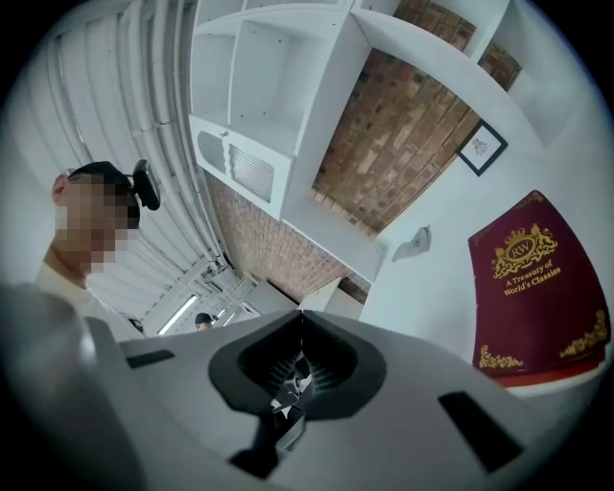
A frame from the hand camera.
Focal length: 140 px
Question: what depth is the spot at x=317, y=170 at
Answer: 640 mm from the camera.

Question: Tell me the distance from the viewpoint to the spot at x=386, y=303.
Answer: Approximately 429 mm.

Question: Could you estimate how far the spot at x=299, y=296 is from the camera?
Answer: Somewhere near 2218 mm.

Question: what is distance of the spot at x=357, y=195 to the camera
Answer: Somewhere near 695 mm.

Question: Which is the closer of the two, the spot at x=327, y=208 or the spot at x=193, y=284?
Answer: The spot at x=327, y=208, I think.

